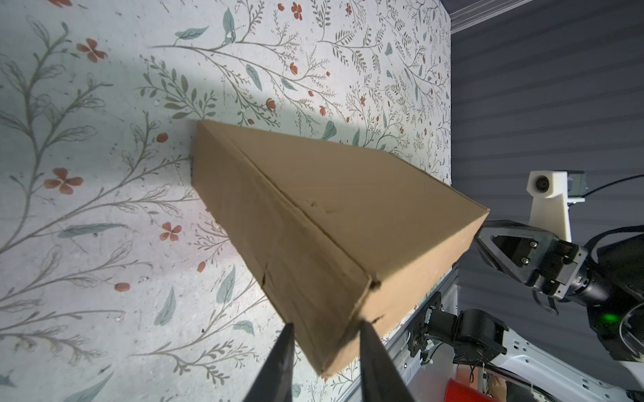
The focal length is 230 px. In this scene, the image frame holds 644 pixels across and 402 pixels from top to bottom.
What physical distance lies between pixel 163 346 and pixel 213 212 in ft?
0.339

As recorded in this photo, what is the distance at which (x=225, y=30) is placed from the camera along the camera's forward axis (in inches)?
8.06

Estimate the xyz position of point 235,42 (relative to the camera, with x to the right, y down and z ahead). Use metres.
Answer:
(-0.077, -0.132, 0.212)

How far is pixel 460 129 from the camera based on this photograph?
2.475ft

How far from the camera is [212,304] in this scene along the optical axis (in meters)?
0.202

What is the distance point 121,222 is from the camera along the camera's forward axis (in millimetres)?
158

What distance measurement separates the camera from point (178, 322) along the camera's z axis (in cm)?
18.4

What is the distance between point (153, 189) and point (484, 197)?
0.834m

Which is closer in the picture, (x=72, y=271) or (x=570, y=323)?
(x=72, y=271)

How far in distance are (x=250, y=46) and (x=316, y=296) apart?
0.224 metres

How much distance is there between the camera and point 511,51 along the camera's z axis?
65.4 cm

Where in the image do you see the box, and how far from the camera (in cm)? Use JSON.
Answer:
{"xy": [336, 210], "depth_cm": 11.6}

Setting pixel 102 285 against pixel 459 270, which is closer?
pixel 102 285

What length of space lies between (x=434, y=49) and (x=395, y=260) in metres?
0.663

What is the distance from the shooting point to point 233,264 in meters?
0.214

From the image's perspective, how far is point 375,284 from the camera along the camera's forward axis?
0.080 m

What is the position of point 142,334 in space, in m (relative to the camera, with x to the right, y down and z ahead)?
(-0.126, 0.088, 0.167)

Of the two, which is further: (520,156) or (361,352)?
(520,156)
